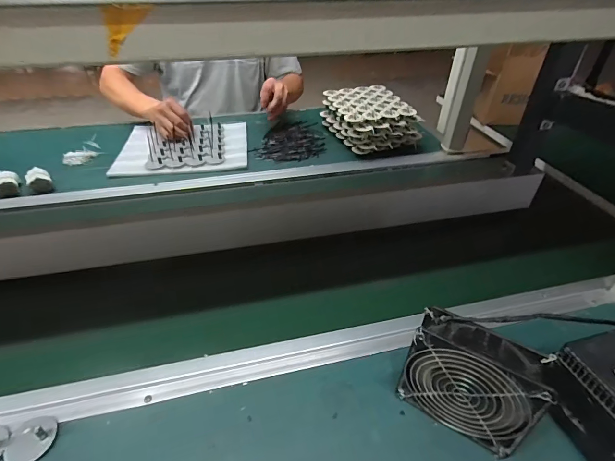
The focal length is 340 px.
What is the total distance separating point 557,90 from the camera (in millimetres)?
526

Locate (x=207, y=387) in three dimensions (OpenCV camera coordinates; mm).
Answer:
(-118, 185, 402)

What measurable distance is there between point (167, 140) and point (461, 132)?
74.3 centimetres

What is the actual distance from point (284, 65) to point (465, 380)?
113.2 cm

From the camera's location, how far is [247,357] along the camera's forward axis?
1.427 feet

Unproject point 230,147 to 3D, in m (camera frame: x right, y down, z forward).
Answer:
(-0.198, -0.213, 0.876)

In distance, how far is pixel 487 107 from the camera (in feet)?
3.330

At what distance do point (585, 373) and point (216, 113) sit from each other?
114.8 centimetres

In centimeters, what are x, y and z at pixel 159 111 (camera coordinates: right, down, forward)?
(-38.5, -31.0, 88.8)

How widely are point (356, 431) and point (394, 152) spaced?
716 millimetres

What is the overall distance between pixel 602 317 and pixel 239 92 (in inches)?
43.26

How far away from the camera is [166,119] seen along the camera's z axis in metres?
0.878

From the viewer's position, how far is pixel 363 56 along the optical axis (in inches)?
40.61

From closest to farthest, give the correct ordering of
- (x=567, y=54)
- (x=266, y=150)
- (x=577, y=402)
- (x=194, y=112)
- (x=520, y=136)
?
(x=577, y=402) < (x=567, y=54) < (x=520, y=136) < (x=266, y=150) < (x=194, y=112)

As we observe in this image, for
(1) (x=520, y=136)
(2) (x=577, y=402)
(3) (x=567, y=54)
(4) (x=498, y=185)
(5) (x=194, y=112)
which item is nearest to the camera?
(2) (x=577, y=402)

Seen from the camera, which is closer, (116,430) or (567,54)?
(116,430)

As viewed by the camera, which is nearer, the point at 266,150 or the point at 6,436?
the point at 6,436

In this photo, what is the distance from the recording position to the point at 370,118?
821 millimetres

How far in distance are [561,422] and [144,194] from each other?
0.777 metres

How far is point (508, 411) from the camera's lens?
1.020 feet

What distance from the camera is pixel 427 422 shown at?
1.215ft

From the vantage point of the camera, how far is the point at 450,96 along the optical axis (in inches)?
32.55
